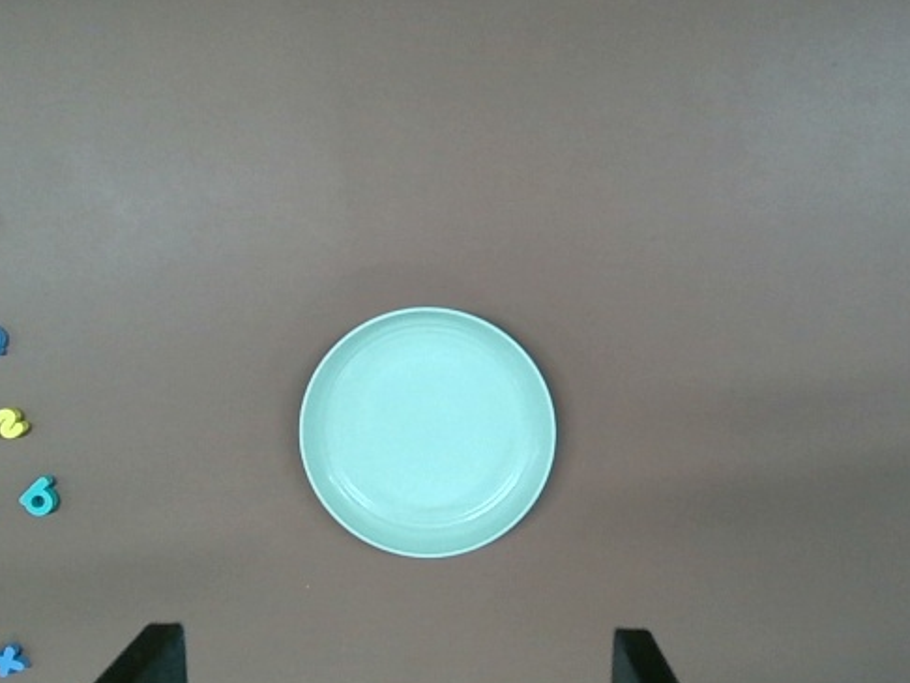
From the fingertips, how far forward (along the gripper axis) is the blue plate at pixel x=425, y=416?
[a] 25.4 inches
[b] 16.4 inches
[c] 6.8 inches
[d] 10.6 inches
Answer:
[b]
